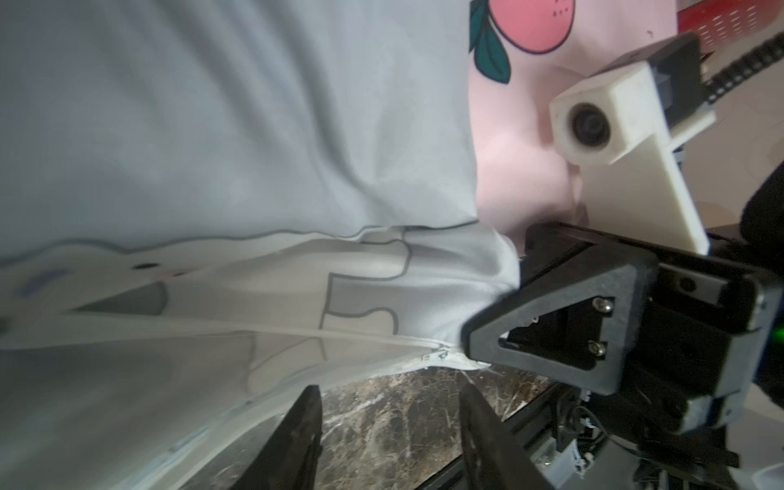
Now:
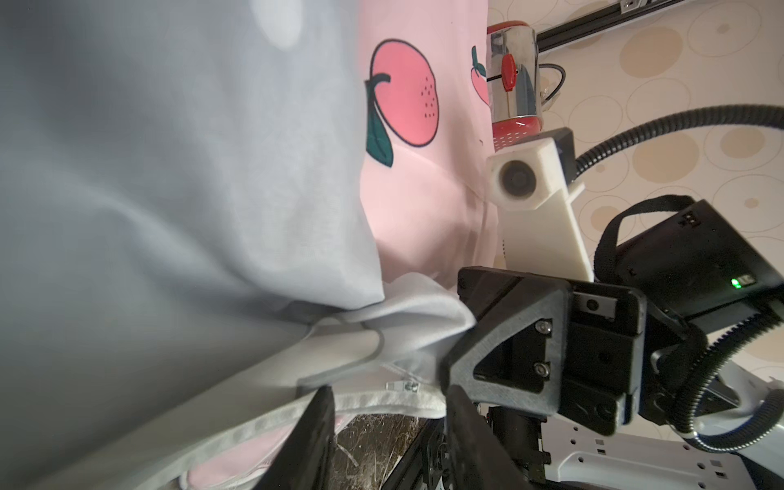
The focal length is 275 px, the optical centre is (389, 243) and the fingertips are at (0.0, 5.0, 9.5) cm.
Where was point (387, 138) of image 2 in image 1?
[503, 52]
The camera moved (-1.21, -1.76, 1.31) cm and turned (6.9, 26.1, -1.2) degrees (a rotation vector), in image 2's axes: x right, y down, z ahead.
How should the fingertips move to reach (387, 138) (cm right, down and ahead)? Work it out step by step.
Same point in image 1: (503, 52)
Lens distortion: small, but non-square pixels can throw off triangulation
Depth ≈ 12.7 cm
Right of the camera ≈ -0.1 cm
Down from the camera ≈ -4.6 cm
From the fingertips = (right, down, depth) - fingertips = (-0.1, -4.6, 12.7) - (0.0, 5.0, 9.5) = (-0.1, -9.6, 3.2) cm
Is that point where the fingertips would close? no
